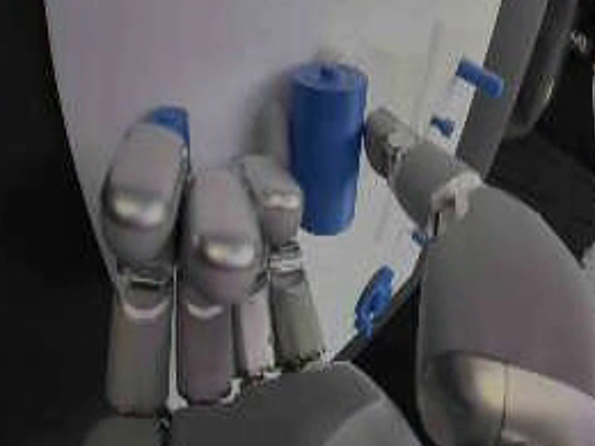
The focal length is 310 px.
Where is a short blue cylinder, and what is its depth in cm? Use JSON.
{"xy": [326, 99], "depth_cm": 12.1}
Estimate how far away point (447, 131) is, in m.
0.24
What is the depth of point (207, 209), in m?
0.07
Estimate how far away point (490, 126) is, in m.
0.51
